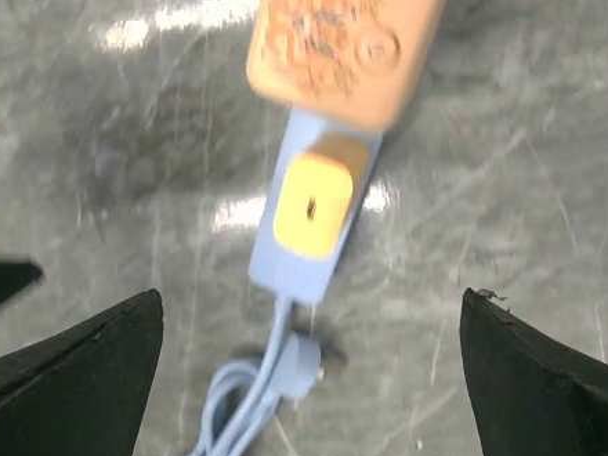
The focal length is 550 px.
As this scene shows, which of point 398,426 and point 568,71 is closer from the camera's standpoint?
point 568,71

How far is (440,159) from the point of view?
0.270 meters

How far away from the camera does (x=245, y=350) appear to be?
1.153 feet

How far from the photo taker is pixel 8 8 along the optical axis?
30.4cm

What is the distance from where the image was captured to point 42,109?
0.324 metres

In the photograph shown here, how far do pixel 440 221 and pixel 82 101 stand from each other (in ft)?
0.693

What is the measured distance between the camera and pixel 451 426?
33.0cm

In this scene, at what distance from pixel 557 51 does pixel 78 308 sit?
1.086ft

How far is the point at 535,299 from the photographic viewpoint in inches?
11.16

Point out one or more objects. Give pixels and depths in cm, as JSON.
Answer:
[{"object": "strip", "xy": [300, 267], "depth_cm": 28.4}, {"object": "tan plug", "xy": [344, 26], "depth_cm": 17.6}, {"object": "yellow plug", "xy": [317, 201], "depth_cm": 22.0}]

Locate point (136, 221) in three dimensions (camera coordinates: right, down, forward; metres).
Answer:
(-0.102, -0.004, 0.336)

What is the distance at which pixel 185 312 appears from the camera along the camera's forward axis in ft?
1.159

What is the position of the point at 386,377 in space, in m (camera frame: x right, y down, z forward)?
(0.050, 0.092, 0.329)

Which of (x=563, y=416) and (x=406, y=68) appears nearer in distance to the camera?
(x=563, y=416)

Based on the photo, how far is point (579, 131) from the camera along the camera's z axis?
24.7 cm

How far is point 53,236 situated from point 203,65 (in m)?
0.161

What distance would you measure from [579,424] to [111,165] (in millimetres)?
301

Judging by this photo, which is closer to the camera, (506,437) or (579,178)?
(506,437)
